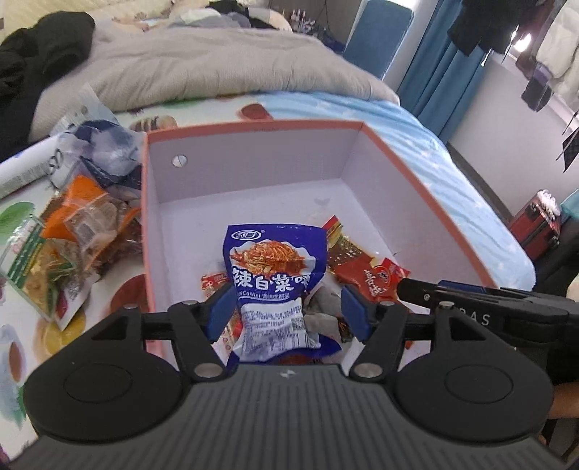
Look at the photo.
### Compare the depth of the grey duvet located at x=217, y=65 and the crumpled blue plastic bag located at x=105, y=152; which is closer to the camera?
Closer: the crumpled blue plastic bag

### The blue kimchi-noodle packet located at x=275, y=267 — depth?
The depth is 0.279 m.

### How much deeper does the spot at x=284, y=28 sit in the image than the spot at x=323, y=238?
The spot at x=284, y=28 is farther by 0.849 m.

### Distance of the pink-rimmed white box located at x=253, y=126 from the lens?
Its depth is about 0.318 m.

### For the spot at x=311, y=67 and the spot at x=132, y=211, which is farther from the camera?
I think the spot at x=311, y=67.

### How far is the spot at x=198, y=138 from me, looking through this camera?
0.300 m or so.

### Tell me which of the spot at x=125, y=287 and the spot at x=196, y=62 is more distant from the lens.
the spot at x=196, y=62

